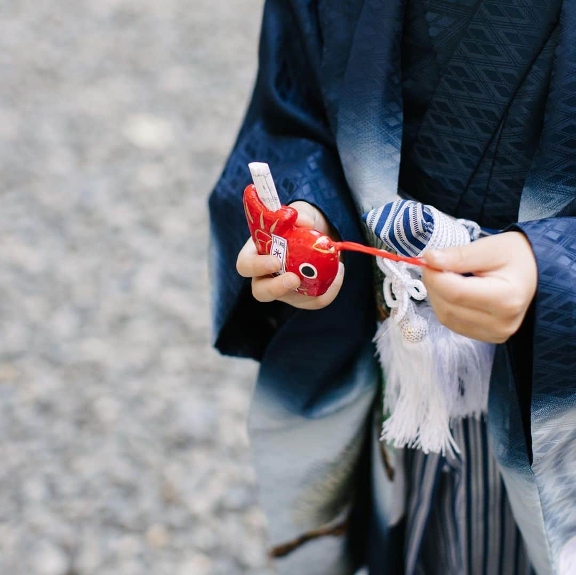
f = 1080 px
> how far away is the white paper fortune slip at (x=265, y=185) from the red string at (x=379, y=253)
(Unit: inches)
3.4 inches
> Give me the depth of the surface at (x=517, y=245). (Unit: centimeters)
Approximately 68.2 centimeters.
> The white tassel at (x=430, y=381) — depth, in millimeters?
Maybe 785 millimeters.
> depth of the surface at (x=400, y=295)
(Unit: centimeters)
Somewhere near 75.4 centimeters.
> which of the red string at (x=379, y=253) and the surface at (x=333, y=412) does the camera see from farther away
The surface at (x=333, y=412) sits farther back.
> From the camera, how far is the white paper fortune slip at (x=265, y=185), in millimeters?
That's 707 millimeters.
